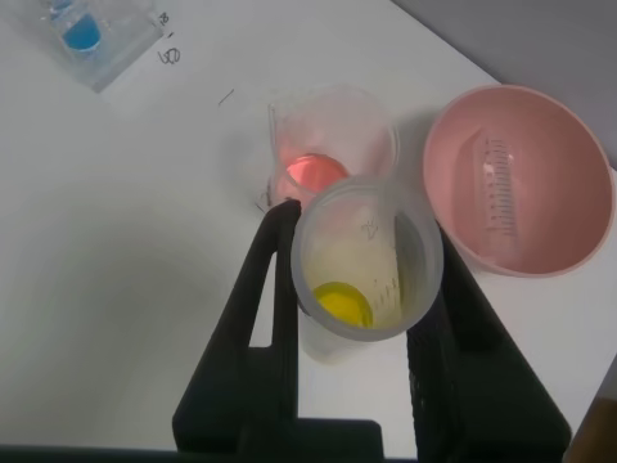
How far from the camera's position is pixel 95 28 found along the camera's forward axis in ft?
1.044

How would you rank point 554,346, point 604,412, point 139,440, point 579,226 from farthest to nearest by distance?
point 604,412
point 554,346
point 579,226
point 139,440

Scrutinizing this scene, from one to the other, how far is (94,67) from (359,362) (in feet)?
1.074

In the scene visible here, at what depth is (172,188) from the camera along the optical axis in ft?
1.121

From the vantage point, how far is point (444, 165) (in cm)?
36.3

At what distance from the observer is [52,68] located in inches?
13.87

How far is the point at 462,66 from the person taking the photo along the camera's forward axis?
40.8cm

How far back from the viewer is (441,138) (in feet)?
1.104

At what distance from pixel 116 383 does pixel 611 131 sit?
0.466 meters

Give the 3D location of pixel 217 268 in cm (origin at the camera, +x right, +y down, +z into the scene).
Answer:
(-7.1, 2.9, 33.0)

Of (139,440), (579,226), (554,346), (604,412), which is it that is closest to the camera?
(139,440)

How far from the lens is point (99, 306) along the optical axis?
12.28 inches

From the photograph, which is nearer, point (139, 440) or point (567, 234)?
point (139, 440)

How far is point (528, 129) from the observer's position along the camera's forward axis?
0.342 metres

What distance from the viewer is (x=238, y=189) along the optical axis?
348mm

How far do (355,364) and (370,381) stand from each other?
1.7 centimetres

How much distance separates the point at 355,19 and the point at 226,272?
0.273 meters

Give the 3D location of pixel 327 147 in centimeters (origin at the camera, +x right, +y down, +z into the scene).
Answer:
(1.6, -7.2, 36.0)

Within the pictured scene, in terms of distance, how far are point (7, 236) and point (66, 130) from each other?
0.095 m

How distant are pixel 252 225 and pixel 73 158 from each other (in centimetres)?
15.4

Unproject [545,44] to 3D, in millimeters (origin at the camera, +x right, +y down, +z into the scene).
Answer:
(201, -159, 350)

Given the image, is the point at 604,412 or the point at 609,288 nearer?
the point at 609,288
